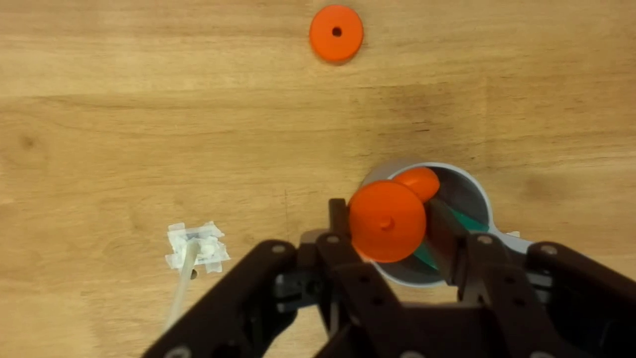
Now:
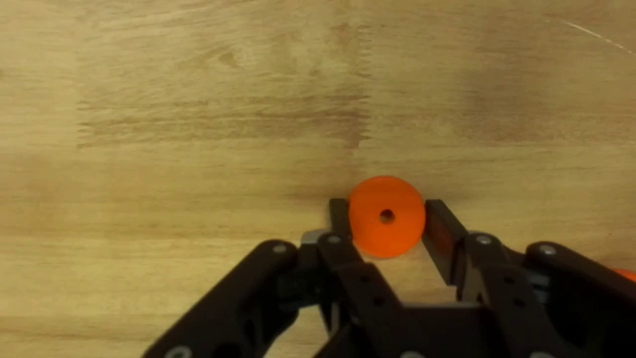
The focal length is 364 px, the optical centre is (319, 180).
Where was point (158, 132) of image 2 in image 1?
out of view
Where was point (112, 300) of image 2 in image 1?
[145, 81]
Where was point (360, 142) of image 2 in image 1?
out of view
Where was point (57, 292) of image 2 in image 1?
[107, 76]
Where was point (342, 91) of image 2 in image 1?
out of view
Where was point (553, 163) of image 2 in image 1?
out of view
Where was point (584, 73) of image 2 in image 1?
out of view
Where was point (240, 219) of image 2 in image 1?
[226, 21]
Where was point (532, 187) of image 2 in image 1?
out of view
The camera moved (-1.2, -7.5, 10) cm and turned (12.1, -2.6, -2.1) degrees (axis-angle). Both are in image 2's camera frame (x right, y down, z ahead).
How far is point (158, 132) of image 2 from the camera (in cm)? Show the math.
In image 1: out of view, so can't triangulate
Estimated depth: about 17.0 cm
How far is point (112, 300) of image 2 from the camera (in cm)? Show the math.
In image 1: (145, 81)
Lens distortion: small
Without the rotation = (145, 81) rotated by (-12.1, 2.6, 2.1) degrees = (173, 156)
Parallax in y = 156 - 300 = -144 px
Pixels from centre = 156 - 180 = -24 px
Depth = (focal length * move down - pixels from centre * move ahead) / parallax = (364 * (-7.5) - (-24) * 10) / (-144) = (-2730 - (-240)) / (-144) = -2490 / (-144) = 17.3 cm
